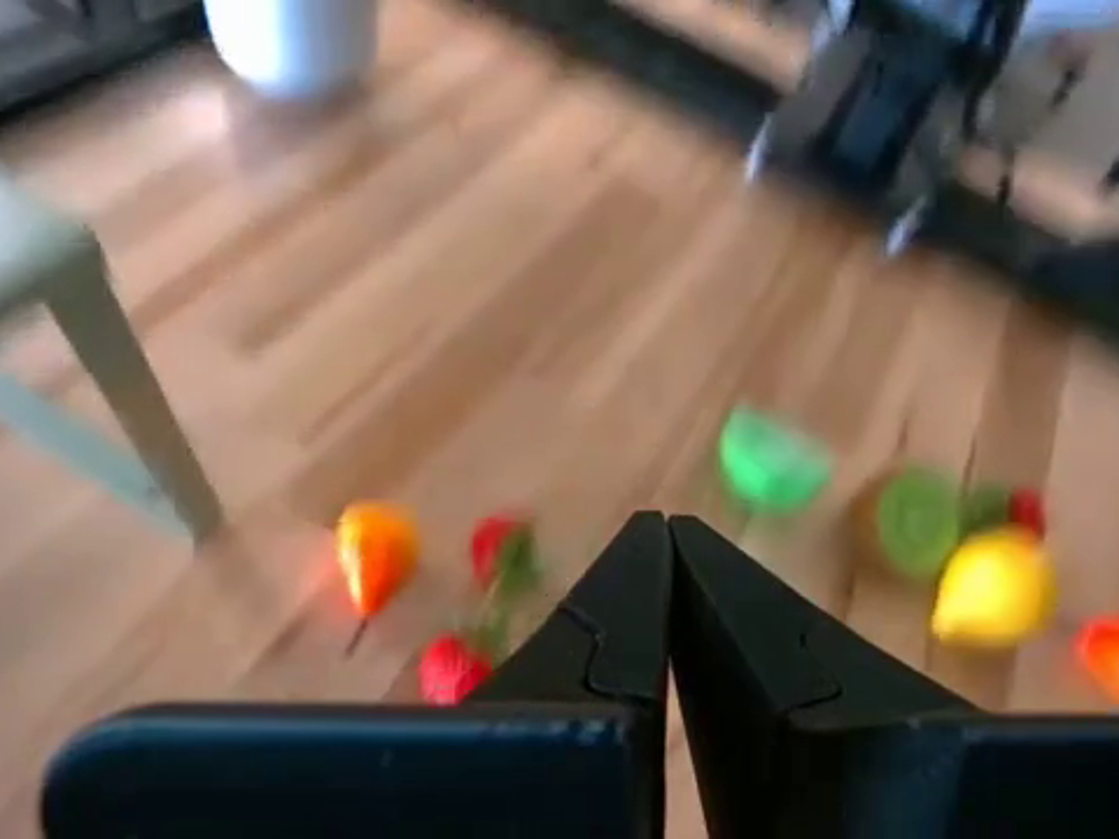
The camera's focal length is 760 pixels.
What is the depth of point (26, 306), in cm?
15.6
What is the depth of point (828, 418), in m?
0.39
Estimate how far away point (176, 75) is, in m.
0.42
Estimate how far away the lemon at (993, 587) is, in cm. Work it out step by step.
Physical size ~ 5.0 cm
Endpoints: (993, 530), (993, 649)
Size in the image = 649 - 530 = 119 px
Depth = focal length * physical size / size in the image = 760 * 5.0 / 119 = 31.9 cm
